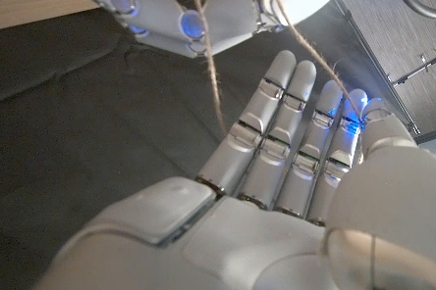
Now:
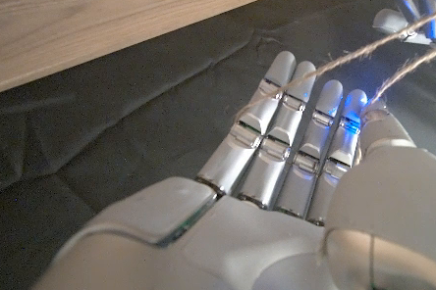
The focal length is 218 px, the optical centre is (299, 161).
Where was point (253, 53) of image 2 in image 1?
[121, 62]
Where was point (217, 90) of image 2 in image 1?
[66, 106]
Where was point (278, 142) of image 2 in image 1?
moved
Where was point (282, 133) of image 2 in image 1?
moved
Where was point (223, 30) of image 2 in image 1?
[74, 35]
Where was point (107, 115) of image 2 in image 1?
out of view
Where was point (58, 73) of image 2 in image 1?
out of view
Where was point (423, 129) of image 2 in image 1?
hidden
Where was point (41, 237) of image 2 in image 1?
out of view
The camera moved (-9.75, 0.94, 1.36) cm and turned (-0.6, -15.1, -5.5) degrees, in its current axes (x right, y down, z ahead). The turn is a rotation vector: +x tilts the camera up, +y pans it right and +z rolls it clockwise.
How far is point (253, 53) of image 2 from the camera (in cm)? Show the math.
Same point in image 1: (121, 62)
Lens distortion: small, but non-square pixels can throw off triangulation
Depth by eye ~ 44.6 cm
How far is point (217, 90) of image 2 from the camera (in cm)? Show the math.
Same point in image 1: (66, 106)
Lens distortion: small, but non-square pixels can throw off triangulation
Depth by eye ~ 39.9 cm
